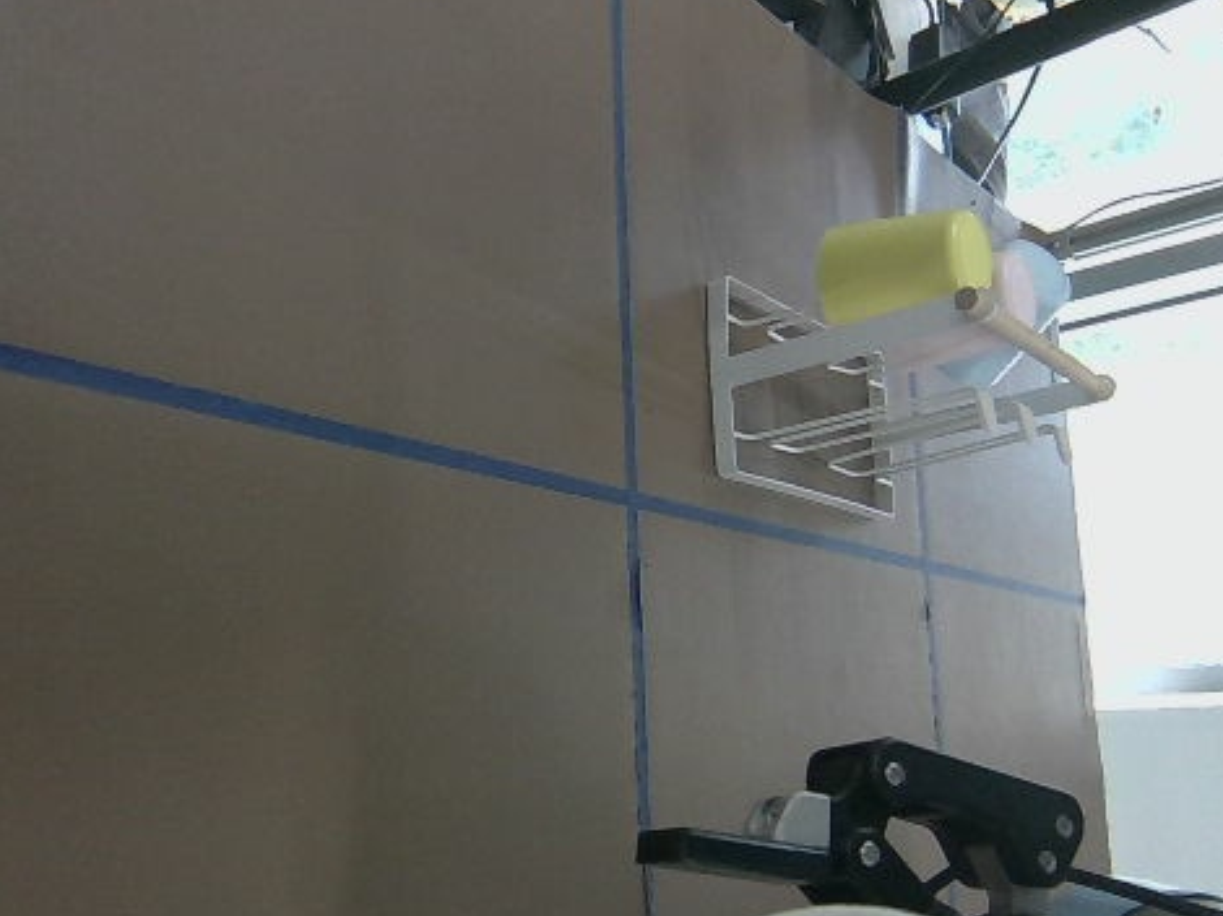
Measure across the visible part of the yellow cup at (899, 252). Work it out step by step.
Actual span ≈ 5.4 cm
Edge pixels: (891, 219), (912, 305)
Apparent span = √((912 - 891)² + (305 - 219)²) = 89 px
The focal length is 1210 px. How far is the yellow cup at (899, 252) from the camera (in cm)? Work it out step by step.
Depth = focal length × actual span / apparent span = 1210 × 5.4 / 89 = 73.4 cm
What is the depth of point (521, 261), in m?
0.652
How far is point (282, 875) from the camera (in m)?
0.490
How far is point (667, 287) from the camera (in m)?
0.756
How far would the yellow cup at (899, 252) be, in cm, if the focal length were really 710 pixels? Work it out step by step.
Depth = focal length × actual span / apparent span = 710 × 5.4 / 89 = 43.1 cm
